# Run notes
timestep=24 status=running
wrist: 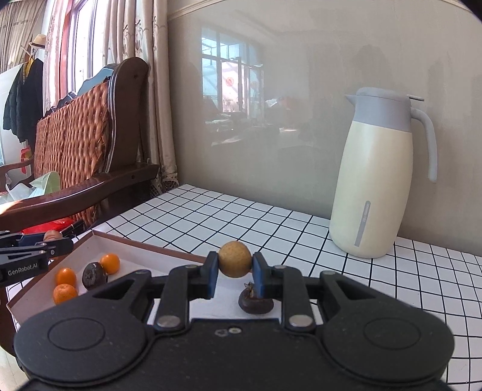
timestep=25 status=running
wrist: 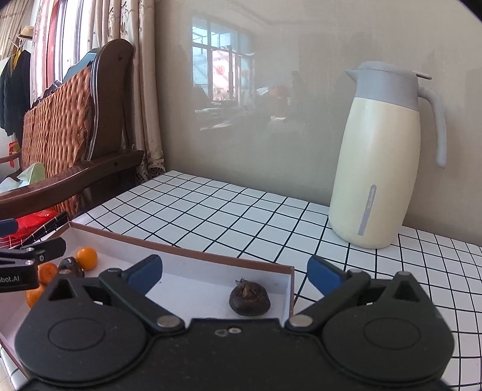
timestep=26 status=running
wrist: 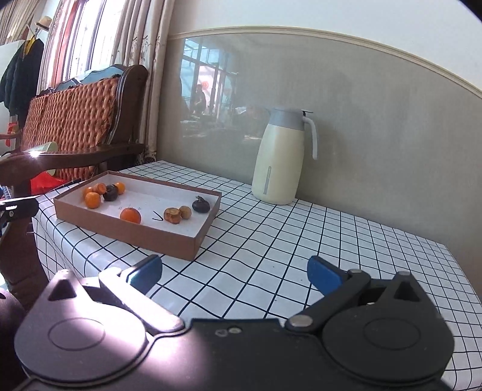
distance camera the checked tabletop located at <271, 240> Somewhere near 45.3 cm.
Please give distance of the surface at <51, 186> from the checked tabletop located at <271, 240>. ~91.5 cm
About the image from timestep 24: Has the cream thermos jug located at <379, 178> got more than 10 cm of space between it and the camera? yes
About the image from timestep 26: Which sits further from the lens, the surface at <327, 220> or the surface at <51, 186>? Farther: the surface at <51, 186>
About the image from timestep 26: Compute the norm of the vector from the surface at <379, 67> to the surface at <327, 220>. The distance is about 51.1 cm.
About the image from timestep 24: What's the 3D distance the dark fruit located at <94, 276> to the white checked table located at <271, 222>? Straight line: 33.9 cm.
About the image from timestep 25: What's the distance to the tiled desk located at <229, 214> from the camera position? It's 40.5 cm away.
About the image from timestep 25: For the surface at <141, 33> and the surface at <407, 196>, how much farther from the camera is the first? by 18.7 cm
